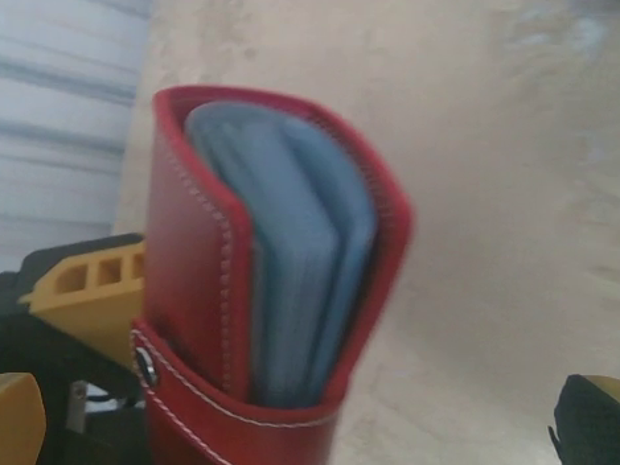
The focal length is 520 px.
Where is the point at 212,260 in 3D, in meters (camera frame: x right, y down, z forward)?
(-0.016, 0.005, 0.087)

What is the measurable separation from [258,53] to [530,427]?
0.307 meters

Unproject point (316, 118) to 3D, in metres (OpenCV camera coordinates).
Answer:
(0.001, -0.023, 0.106)

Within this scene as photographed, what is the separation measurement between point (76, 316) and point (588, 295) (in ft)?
0.562

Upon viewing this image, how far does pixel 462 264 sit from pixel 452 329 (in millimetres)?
29

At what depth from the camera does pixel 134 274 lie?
15.8 cm

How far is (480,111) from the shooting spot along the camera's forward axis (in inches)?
8.94

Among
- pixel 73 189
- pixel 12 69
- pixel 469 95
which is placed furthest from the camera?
pixel 73 189

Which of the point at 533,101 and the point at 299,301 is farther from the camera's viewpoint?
the point at 533,101

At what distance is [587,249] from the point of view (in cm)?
18.8

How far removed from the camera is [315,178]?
9.3 cm

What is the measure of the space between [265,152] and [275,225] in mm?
18

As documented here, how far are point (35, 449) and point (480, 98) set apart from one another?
20.7 centimetres

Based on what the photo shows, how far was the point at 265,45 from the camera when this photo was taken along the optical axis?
381 mm

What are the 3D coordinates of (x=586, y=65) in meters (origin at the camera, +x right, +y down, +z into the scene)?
(0.102, -0.062, 0.192)

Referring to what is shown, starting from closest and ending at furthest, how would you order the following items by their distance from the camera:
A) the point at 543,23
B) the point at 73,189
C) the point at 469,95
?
the point at 543,23 < the point at 469,95 < the point at 73,189

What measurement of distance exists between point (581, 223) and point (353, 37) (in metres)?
0.172

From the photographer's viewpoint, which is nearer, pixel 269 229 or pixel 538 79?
pixel 269 229

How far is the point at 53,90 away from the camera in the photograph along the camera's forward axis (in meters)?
0.626

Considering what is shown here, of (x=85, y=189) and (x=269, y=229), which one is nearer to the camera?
(x=269, y=229)

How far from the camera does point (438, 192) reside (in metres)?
0.243

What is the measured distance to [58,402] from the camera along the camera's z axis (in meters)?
0.171

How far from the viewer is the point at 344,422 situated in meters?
0.281
